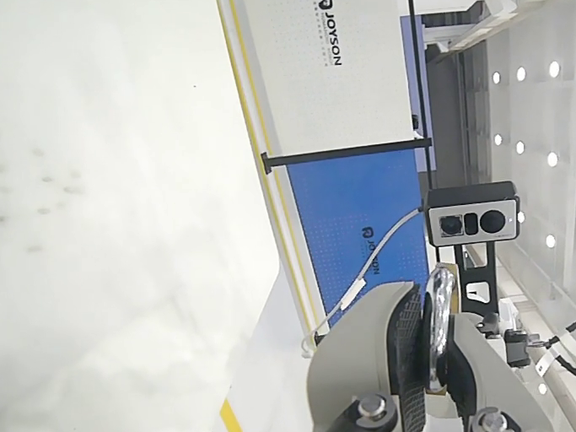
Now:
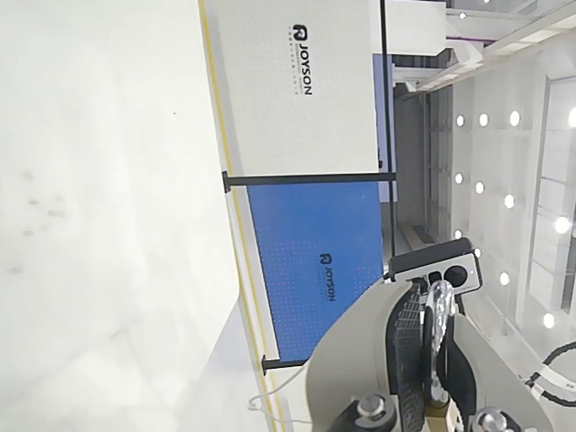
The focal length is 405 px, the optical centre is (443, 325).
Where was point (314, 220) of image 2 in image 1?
[353, 195]
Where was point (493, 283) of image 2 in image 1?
[538, 245]
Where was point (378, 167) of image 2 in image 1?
[413, 134]
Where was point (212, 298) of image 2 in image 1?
[250, 273]
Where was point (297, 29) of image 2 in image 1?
out of view
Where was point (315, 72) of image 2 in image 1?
[343, 40]
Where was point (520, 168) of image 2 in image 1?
[562, 122]
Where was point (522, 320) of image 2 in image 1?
[570, 283]
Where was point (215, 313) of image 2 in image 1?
[255, 288]
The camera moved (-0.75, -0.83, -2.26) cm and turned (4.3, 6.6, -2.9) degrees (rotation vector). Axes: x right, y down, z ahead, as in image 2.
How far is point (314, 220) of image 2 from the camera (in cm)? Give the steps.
Same point in image 1: (353, 195)
Lens distortion: small
Corrected for the turn = (353, 195) rotated by (-4.3, -6.6, 2.9) degrees = (311, 219)
Shift in x = 311 - 314 = -3 px, too small to triangulate
Depth ~ 297.9 cm
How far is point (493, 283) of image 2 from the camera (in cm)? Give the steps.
Same point in image 1: (538, 245)
Lens distortion: small
Corrected for the turn = (538, 245) rotated by (-4.3, -6.6, 2.9) degrees = (492, 281)
Shift in y = 281 - 283 = -2 px, too small to triangulate
Depth ~ 745.3 cm
